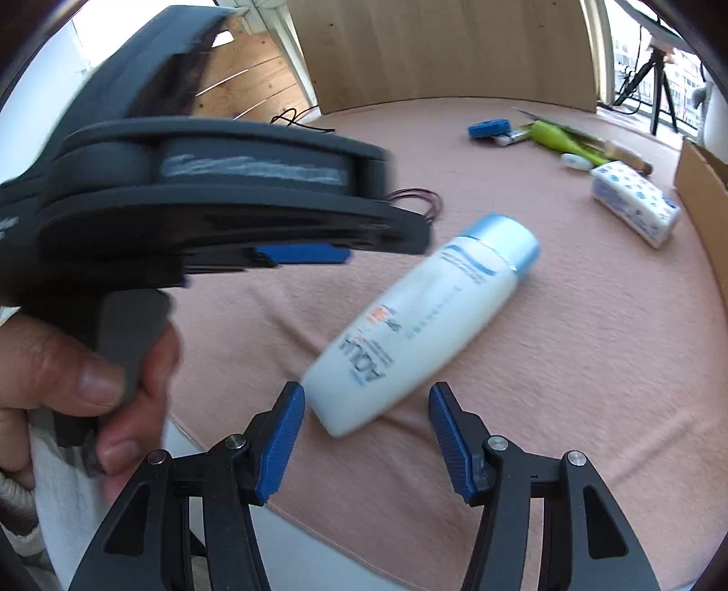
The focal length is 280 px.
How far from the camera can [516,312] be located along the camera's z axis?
0.438 ft

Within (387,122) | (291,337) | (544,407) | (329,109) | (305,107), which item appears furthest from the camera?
(305,107)

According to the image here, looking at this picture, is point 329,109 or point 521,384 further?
point 329,109

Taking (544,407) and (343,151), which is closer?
(343,151)

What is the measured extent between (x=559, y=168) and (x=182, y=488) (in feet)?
1.061

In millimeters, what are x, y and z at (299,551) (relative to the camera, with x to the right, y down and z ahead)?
(-32, 116, 99)

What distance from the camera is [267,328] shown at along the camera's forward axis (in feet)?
0.597

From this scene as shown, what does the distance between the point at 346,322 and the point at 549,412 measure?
0.120 m

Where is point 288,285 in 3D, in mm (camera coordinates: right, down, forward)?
(-57, -22, 200)

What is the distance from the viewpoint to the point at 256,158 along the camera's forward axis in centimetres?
4.4

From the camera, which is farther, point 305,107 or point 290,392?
point 305,107

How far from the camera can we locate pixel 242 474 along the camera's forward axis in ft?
0.212

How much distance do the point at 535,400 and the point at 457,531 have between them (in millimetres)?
68

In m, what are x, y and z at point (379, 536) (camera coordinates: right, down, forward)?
(0.006, 0.098, 0.095)

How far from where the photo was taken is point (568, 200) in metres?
0.163

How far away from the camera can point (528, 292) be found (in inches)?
5.40

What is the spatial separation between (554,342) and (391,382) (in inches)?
3.36

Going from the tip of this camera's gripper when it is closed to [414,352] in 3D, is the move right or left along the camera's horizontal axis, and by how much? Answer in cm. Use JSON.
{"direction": "right", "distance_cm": 1.9}

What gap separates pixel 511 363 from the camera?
0.121 metres

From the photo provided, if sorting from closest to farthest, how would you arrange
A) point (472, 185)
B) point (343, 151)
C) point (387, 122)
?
point (343, 151)
point (472, 185)
point (387, 122)

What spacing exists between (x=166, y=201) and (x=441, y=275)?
0.111m

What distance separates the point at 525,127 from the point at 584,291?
227mm

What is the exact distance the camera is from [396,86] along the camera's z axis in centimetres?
39.3

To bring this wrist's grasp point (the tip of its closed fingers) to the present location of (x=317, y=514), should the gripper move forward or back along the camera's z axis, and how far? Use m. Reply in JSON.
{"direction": "back", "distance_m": 0.021}

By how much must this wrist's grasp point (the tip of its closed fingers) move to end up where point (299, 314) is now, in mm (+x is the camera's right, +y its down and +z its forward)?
(-44, -37, 50)

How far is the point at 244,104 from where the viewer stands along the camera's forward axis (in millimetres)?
413

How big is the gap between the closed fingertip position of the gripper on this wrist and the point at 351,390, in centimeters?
1.6
